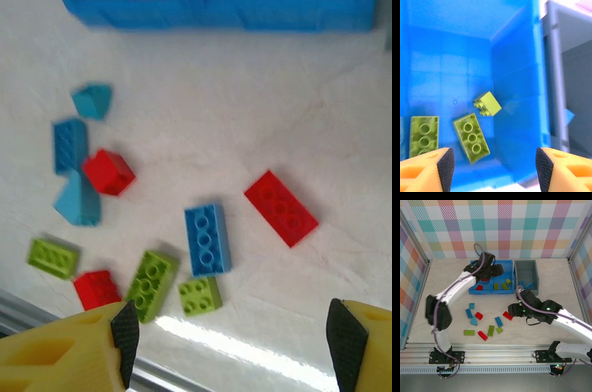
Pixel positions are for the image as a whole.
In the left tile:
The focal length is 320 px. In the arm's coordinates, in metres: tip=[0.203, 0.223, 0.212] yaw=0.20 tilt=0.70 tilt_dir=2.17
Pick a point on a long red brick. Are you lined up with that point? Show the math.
Long red brick: at (280, 207)
Going straight down, the gripper lands at: (302, 275)
Offset right in the picture ≈ -0.015 m
Offset up in the picture ≈ 0.058 m
Picture right, in the arm's axes = (cos(yaw), sin(yaw)) = (cos(0.20), sin(0.20)) = (0.980, 0.199)
Picture up, in the arm's axes = (-sin(yaw), cos(yaw)) = (-0.199, 0.980)
Move = offset right * picture right + offset up * picture up = -0.015 * (0.980, 0.199) + 0.058 * (-0.199, 0.980) = (-0.026, 0.054) m
Goal = tip + move = (0.203, 0.223) + (-0.026, 0.054) = (0.177, 0.277) m
Distance to move = sqrt((-0.026)^2 + 0.054^2) = 0.060 m
Lined up (within 0.02 m)? 0.060 >= 0.02, so no
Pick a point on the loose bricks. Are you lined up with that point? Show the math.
Loose bricks: at (207, 238)
Going straight down, the gripper lands at: (302, 275)
Offset right in the picture ≈ -0.084 m
Offset up in the picture ≈ 0.033 m
Picture right, in the arm's axes = (cos(yaw), sin(yaw)) = (cos(0.20), sin(0.20)) = (0.980, 0.199)
Picture up, in the arm's axes = (-sin(yaw), cos(yaw)) = (-0.199, 0.980)
Move = offset right * picture right + offset up * picture up = -0.084 * (0.980, 0.199) + 0.033 * (-0.199, 0.980) = (-0.089, 0.016) m
Goal = tip + move = (0.203, 0.223) + (-0.089, 0.016) = (0.114, 0.239) m
Distance to move = sqrt((-0.089)^2 + 0.016^2) = 0.090 m
Lined up (within 0.02 m)? 0.090 >= 0.02, so no
